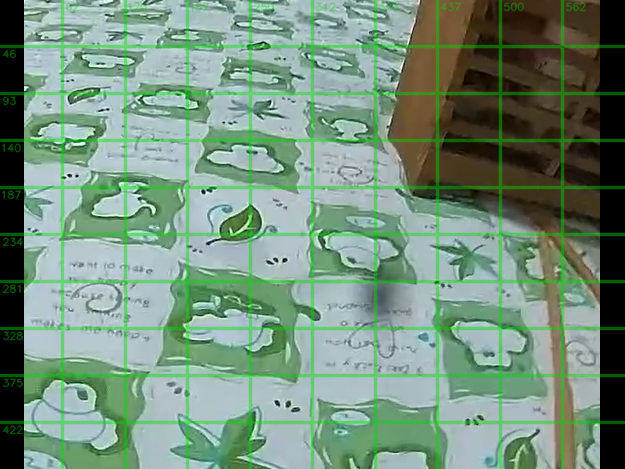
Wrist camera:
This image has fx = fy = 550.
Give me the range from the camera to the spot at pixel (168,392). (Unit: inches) around 6 inches
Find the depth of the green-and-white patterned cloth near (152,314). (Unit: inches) around 7 inches
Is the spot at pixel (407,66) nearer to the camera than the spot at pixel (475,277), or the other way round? the spot at pixel (475,277)
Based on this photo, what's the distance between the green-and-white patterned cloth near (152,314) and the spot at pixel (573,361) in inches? around 6 inches
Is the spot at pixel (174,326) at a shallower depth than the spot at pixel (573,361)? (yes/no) yes
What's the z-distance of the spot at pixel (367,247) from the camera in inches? around 9 inches
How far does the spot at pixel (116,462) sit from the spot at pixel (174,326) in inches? around 2 inches
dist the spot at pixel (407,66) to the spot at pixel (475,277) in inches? around 5 inches
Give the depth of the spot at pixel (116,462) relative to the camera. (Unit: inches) around 5 inches
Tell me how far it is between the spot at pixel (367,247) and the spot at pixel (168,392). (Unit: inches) around 4 inches
